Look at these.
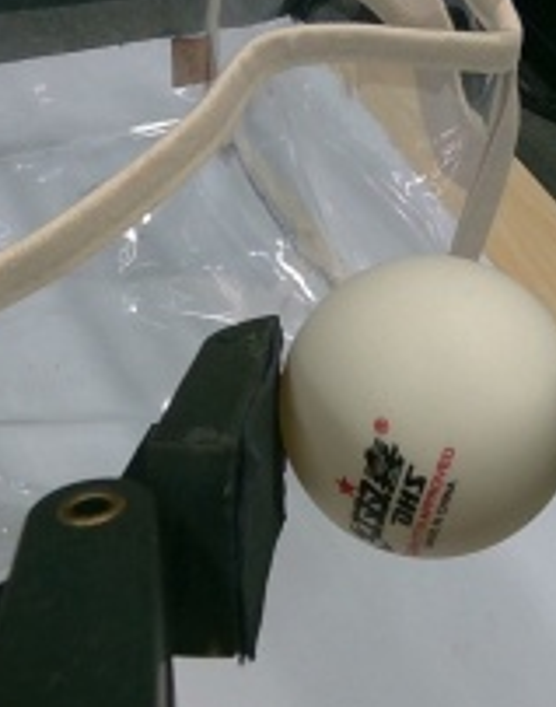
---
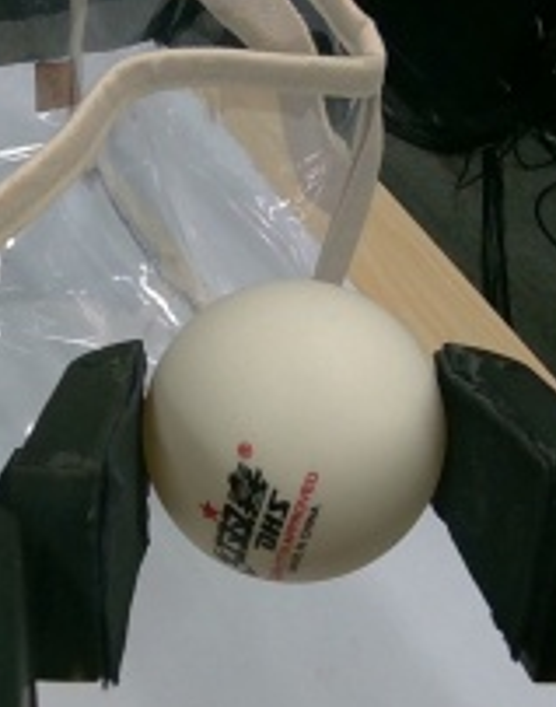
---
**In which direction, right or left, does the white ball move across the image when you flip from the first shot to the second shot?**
Left.

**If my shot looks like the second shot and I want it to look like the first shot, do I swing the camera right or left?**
Left.

